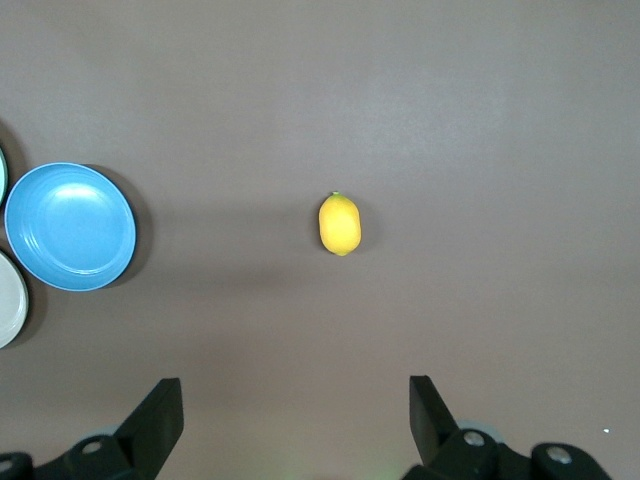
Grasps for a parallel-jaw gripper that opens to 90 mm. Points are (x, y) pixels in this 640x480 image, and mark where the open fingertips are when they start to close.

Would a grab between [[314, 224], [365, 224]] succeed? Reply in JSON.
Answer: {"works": true}

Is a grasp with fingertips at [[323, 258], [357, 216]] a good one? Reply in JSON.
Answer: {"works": false, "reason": "finger_hits_object"}

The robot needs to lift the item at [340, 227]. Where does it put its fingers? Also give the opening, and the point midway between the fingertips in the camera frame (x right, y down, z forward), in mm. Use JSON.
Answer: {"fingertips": [[313, 225], [366, 220]], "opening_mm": 78, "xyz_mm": [25, -27, 565]}

